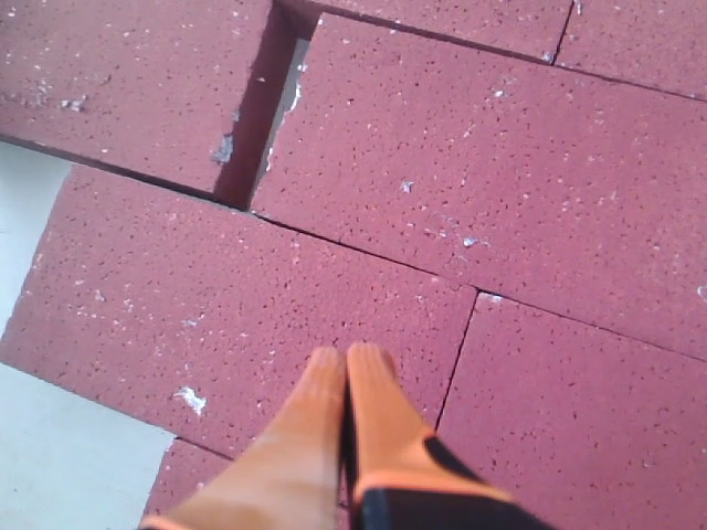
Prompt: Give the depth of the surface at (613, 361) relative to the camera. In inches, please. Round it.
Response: 10 inches

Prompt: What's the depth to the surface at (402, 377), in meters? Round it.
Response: 0.27 meters

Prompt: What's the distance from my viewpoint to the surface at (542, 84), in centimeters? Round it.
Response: 28 centimeters

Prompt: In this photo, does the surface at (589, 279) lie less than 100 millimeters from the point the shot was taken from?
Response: no

